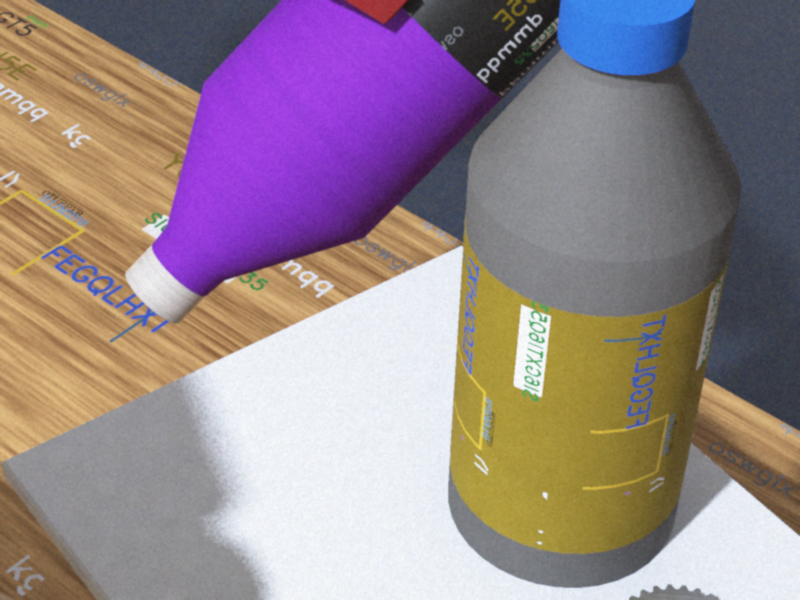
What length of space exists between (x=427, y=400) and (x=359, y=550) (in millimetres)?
63

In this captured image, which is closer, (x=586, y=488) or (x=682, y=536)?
(x=586, y=488)

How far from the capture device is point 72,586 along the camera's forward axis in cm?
81.4

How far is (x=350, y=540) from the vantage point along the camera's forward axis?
48.1cm

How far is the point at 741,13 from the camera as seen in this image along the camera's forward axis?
98.56 inches

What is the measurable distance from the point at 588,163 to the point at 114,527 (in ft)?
0.605

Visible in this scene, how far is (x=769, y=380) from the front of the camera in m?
1.928

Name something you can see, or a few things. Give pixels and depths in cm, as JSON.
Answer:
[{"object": "bottle", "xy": [588, 300], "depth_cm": 39.9}]

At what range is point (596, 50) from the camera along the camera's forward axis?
0.376 m

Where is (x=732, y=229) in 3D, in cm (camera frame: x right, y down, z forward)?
(8.1, -1.7, 41.0)

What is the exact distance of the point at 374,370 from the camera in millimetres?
533

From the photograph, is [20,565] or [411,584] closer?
[411,584]

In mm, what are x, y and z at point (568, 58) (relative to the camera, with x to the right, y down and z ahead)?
(39, -55, 388)

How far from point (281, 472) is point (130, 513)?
1.80 inches

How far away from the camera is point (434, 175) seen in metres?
2.196

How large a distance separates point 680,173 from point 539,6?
0.795 feet

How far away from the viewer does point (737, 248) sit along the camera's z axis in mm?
2101

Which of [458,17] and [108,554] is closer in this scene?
[108,554]
